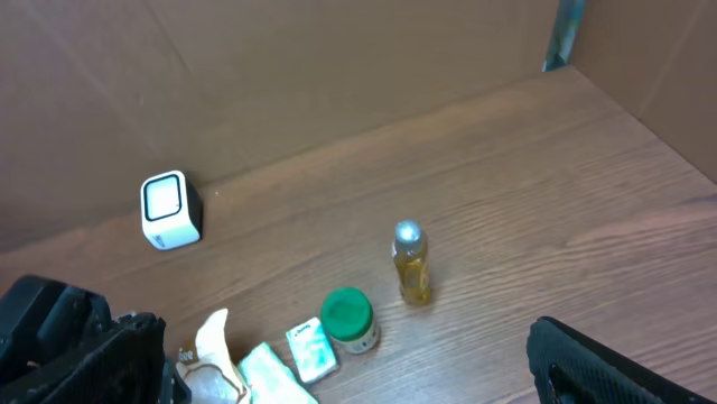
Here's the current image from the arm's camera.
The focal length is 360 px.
[request] teleop check: sideways distance from claw to the green-lidded jar at (347, 310)?
[reply] Left 12 millimeters.
[request] Would you say the bottle at (409, 240) is left or right of the gripper?
[reply] Right.
